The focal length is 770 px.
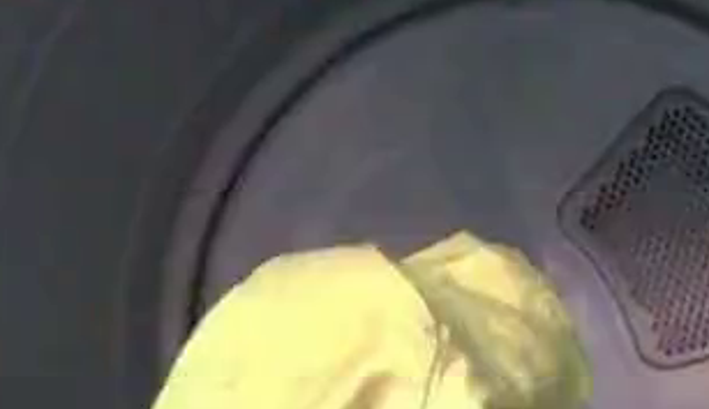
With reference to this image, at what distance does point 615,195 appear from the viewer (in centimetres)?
68.2

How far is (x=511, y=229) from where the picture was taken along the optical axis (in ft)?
2.32

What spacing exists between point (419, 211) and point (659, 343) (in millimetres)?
249

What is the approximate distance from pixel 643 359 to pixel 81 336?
46.8cm

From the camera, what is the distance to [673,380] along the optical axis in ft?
2.09

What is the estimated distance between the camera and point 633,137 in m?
0.68

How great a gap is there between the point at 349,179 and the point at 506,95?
0.17 m

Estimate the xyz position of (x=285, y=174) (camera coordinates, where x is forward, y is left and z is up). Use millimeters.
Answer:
(731, 63, 26)

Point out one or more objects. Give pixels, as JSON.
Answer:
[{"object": "perforated vent", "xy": [693, 229]}]

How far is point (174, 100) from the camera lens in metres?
0.63

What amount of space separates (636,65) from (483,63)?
136 mm

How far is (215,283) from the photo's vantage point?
2.334 ft

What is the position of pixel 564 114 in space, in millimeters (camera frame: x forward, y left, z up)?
(700, -193, 82)

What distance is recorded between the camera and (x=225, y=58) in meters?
0.65

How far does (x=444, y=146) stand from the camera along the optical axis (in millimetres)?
722
